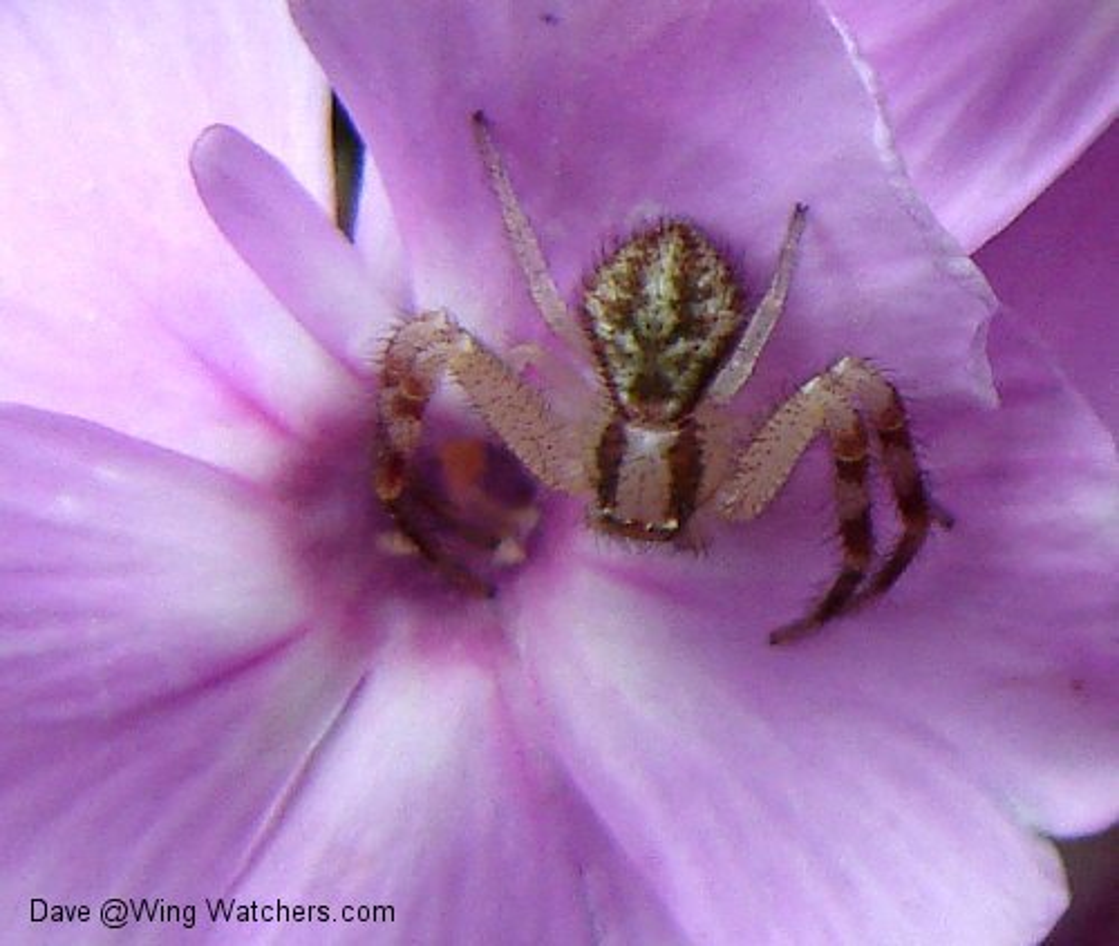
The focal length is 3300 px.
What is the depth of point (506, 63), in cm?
5.4
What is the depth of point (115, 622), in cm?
5.8
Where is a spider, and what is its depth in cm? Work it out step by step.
Location: (661, 403)
Opposite edges: (401, 327), (947, 515)
Size in the image = √((947 - 401)² + (515 - 327)²) = 577 px
True size ≈ 1.1 cm
Depth = focal length × true size / size in the image = 3300 × 1.1 / 577 = 6.3 cm
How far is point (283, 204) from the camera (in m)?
0.056
